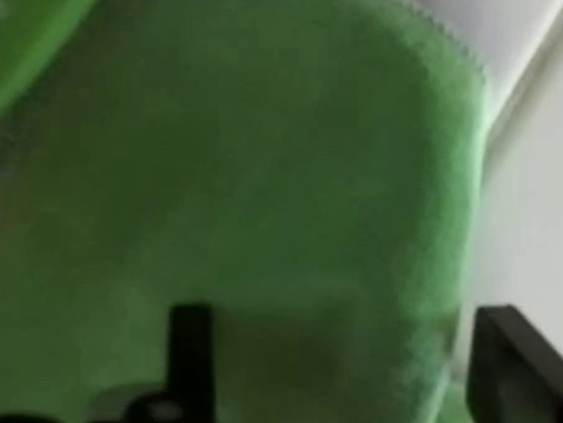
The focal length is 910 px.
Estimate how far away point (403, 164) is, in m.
0.150
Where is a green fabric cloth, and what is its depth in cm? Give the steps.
Pixel: (242, 162)
Endpoints: (3, 178), (459, 290)
Size in the image = √((459 - 3)² + (290 - 178)²) = 470 px
True size ≈ 8.5 cm
Depth = focal length × true size / size in the image = 910 × 8.5 / 470 = 16.5 cm
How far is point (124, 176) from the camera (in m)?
0.162
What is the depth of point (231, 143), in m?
0.156
